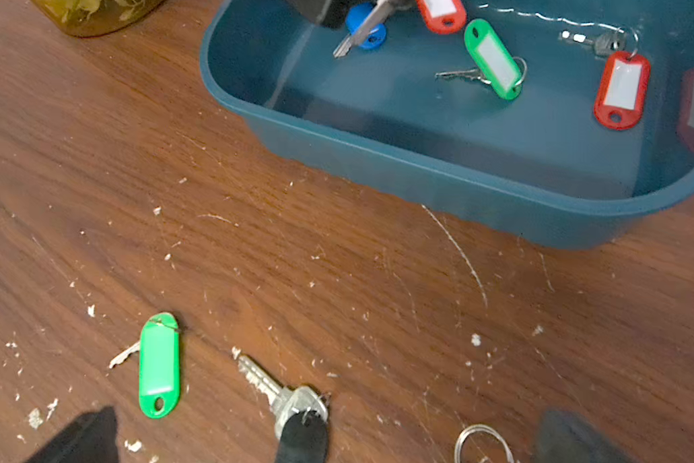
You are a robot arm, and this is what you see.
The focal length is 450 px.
If the gripper wants to steer clear of the green-tagged key at pixel x=159, y=335, which way should it move laterally?
right

In reach or out of reach: with a 12 centimeters straight-line reach from the fingertips, is the red-tagged key at pixel x=621, y=96 within reach? Yes or no?
no

Taking the red-tagged key at pixel x=621, y=96 as the reference point, is the teal-tagged key at pixel x=491, y=56 to the right or to the left in the picture?
left

